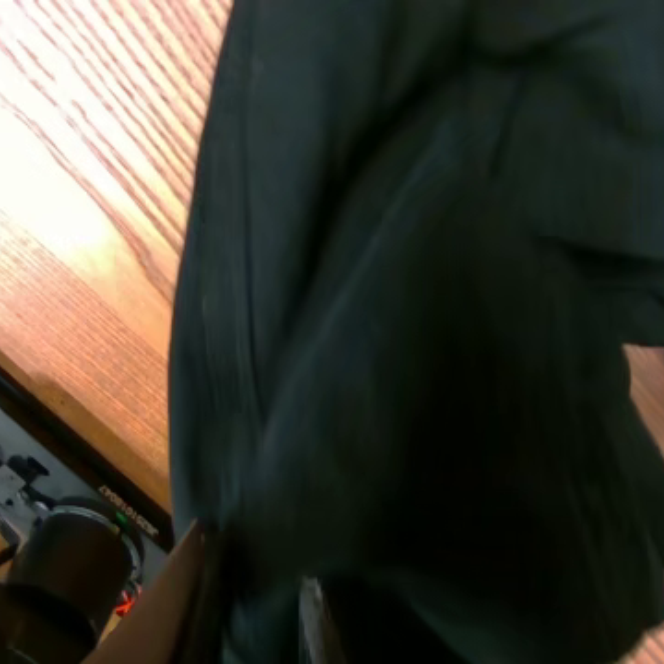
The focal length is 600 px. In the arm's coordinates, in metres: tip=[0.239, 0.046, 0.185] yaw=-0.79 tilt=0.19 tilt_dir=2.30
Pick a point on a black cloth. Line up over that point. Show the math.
Black cloth: at (519, 183)
Where the gripper would land: (340, 251)
Error right in the image ~ 0.066 m
Error up in the image ~ 0.024 m
Image right, in the arm's axes = (cos(yaw), sin(yaw)) = (cos(-0.79), sin(-0.79)) = (0.704, -0.710)
Image up, in the arm's axes = (-sin(yaw), cos(yaw)) = (0.710, 0.704)
Move = error right * image right + error up * image up = 0.066 * (0.704, -0.710) + 0.024 * (0.710, 0.704) = (0.064, -0.030) m
New position = tip + move = (0.239, 0.046) + (0.064, -0.030) = (0.303, 0.016) m
Distance to move = sqrt(0.064**2 + (-0.030)**2) = 0.071 m
Lined up already (within 0.02 m)? 0.071 >= 0.02, so no
